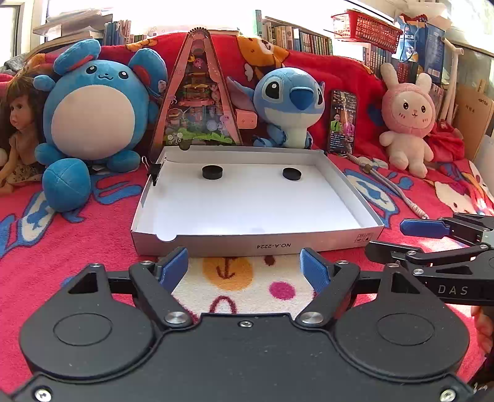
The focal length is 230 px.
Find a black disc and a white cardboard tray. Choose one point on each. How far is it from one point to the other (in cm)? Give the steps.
Black disc: pixel (211, 172), depth ≈ 36.3 cm
White cardboard tray: pixel (253, 211), depth ≈ 31.2 cm
Offset across the image ≈ 8.6 cm
Depth offset = 36.3 - 31.2 = 5.1 cm
Straight-line distance = √(offset across the image² + depth offset²) = √(8.6² + 5.1²) = 10.0 cm
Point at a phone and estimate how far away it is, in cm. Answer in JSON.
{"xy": [343, 102], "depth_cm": 51.1}
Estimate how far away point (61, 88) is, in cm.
24.9
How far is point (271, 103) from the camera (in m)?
0.395
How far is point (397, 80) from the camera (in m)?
0.493
